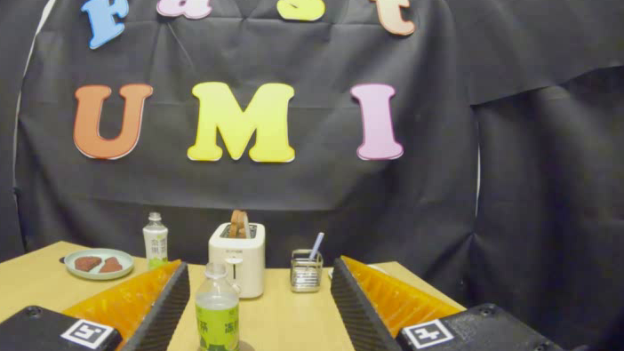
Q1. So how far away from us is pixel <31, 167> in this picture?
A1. about 672 mm

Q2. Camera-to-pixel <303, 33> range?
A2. about 915 mm

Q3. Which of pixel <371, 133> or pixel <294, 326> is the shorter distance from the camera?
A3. pixel <294, 326>

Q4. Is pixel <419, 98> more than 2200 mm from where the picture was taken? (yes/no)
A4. no

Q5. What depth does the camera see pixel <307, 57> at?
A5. about 924 mm

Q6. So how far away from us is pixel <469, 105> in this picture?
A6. about 969 mm

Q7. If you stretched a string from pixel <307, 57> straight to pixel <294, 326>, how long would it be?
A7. about 922 mm

